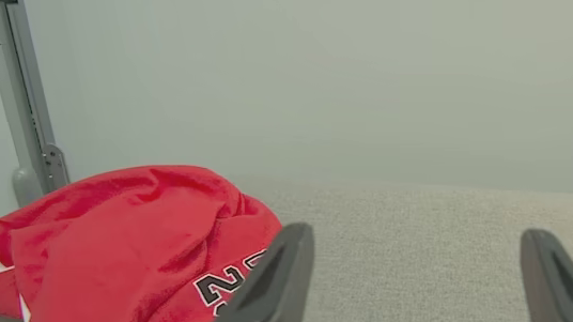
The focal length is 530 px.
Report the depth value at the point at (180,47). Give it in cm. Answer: 91.6 cm
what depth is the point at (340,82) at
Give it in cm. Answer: 87.3 cm
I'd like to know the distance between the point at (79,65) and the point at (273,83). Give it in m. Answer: 0.323 m
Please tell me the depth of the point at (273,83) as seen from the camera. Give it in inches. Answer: 35.5 in
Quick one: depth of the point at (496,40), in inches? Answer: 31.1 in
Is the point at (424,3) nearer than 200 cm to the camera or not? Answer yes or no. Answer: Yes
